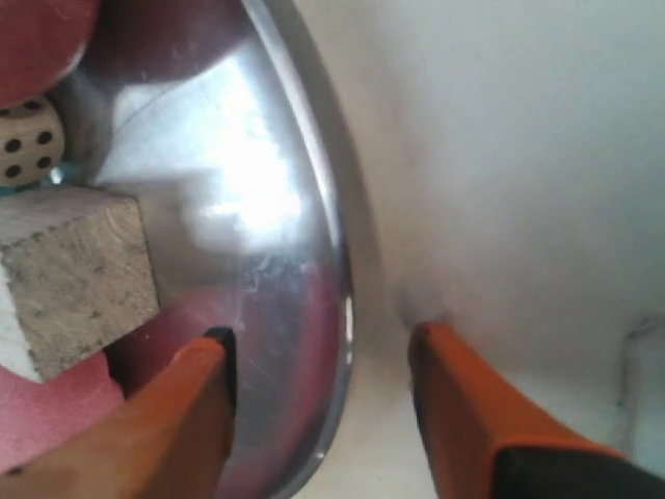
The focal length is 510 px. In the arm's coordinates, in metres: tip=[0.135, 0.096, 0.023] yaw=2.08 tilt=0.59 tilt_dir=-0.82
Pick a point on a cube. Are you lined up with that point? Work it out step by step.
Cube: at (69, 270)
Where the gripper would land: (347, 343)
Offset right in the image ≈ -0.091 m
Offset up in the image ≈ -0.004 m
Image right, in the arm's axes = (cos(yaw), sin(yaw)) = (cos(2.08), sin(2.08)) = (-0.487, 0.873)
Image up, in the arm's axes = (-sin(yaw), cos(yaw)) = (-0.873, -0.487)
Move = offset right * image right + offset up * image up = -0.091 * (-0.487, 0.873) + (-0.004) * (-0.873, -0.487) = (0.048, -0.077) m
Goal = tip + move = (0.135, 0.096) + (0.048, -0.077) = (0.183, 0.019) m
Length of the move = sqrt(0.048^2 + (-0.077)^2) = 0.091 m
Lined up (within 0.02 m)? 0.091 >= 0.02, so no
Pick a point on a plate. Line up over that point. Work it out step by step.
Plate: at (229, 197)
Where the gripper would land: (347, 343)
Offset right in the image ≈ -0.051 m
Offset up in the image ≈ 0.020 m
Image right, in the arm's axes = (cos(yaw), sin(yaw)) = (cos(2.08), sin(2.08)) = (-0.487, 0.873)
Image up, in the arm's axes = (-sin(yaw), cos(yaw)) = (-0.873, -0.487)
Move = offset right * image right + offset up * image up = -0.051 * (-0.487, 0.873) + 0.020 * (-0.873, -0.487) = (0.007, -0.054) m
Goal = tip + move = (0.135, 0.096) + (0.007, -0.054) = (0.142, 0.042) m
Length of the move = sqrt(0.007^2 + (-0.054)^2) = 0.054 m
Lined up already (within 0.02 m)? 0.054 >= 0.02, so no
